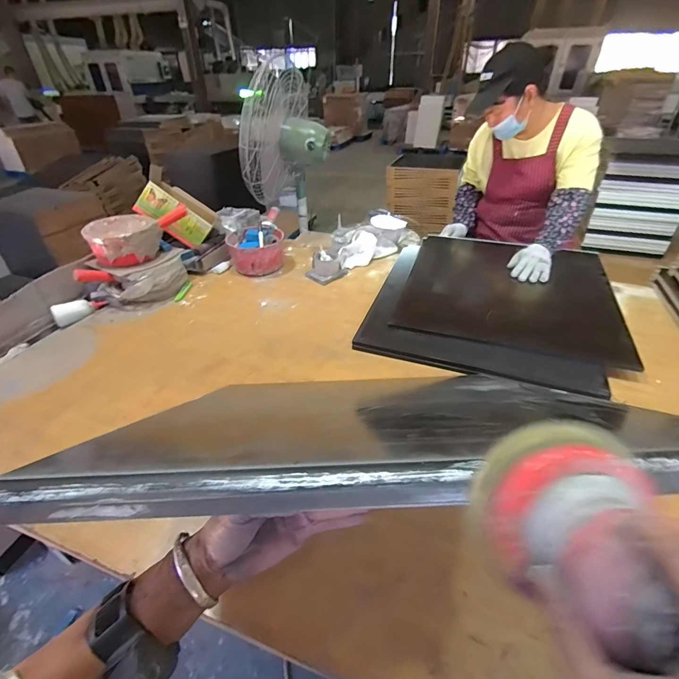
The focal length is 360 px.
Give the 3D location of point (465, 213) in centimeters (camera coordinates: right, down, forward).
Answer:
(51.7, -51.8, 149.5)

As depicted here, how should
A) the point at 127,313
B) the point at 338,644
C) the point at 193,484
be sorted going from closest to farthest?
the point at 193,484
the point at 338,644
the point at 127,313

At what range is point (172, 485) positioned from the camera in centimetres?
23.9

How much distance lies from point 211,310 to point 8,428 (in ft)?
1.745

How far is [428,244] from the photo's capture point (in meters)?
1.272

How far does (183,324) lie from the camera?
1.024 m

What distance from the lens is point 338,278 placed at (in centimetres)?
122.1

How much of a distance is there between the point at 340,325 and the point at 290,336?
5.73 inches

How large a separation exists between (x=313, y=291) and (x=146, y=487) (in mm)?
973

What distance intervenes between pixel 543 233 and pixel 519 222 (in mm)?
252

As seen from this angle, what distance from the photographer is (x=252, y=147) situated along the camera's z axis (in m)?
1.314

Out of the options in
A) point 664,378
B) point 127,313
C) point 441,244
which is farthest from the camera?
point 441,244

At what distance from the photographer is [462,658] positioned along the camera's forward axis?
0.437 m

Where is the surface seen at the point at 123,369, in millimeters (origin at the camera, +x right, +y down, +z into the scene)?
(-513, 70, 867)

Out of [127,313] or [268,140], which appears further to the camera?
[268,140]

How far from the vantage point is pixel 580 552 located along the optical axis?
0.175m

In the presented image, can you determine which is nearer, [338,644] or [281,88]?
[338,644]

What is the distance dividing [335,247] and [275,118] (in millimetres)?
540

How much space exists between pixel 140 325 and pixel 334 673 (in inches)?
35.63

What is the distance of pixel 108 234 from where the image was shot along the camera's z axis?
111.1cm

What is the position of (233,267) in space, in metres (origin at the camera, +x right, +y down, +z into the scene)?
(-0.382, -0.258, 1.313)

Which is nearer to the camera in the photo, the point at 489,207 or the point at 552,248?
the point at 552,248

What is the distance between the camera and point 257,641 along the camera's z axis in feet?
1.513
